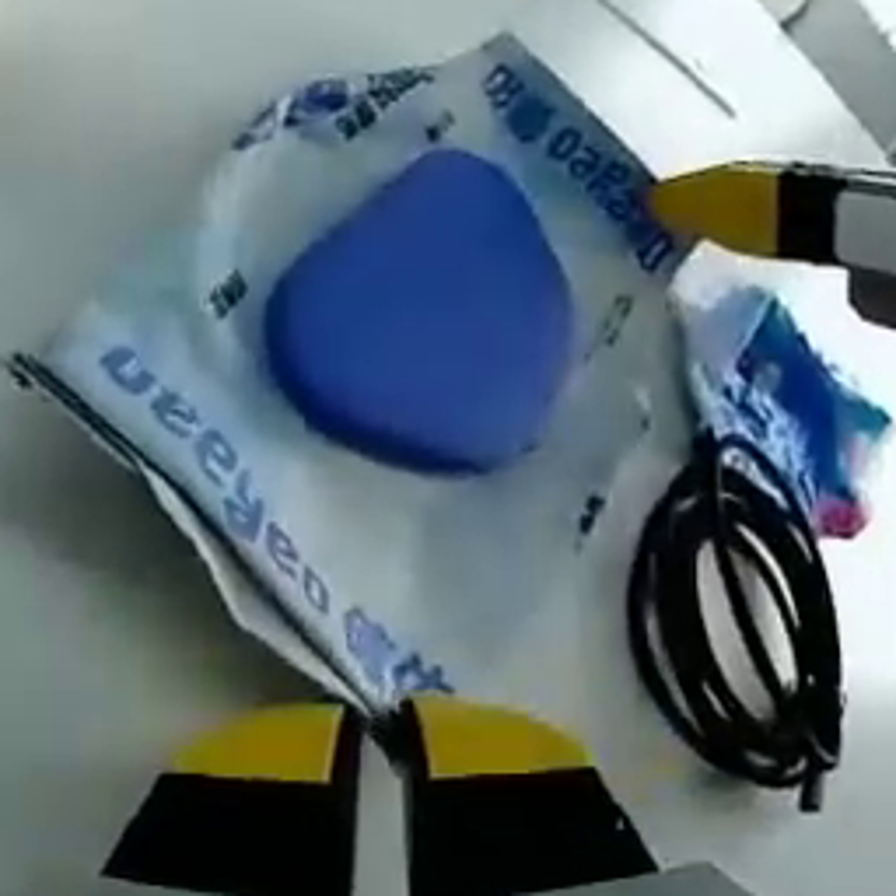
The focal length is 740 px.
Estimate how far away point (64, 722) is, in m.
0.100
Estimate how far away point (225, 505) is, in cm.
11.6
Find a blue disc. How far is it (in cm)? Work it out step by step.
Position in the image: (418, 327)
Edges: (344, 222), (530, 445)
Span in pixels = √((530 − 344)² + (445 − 222)²) = 290 px
Real span ≈ 6.7 cm
Depth = focal length × real span / span in pixels = 740 × 6.7 / 290 = 17.1 cm
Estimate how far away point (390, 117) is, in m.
0.197
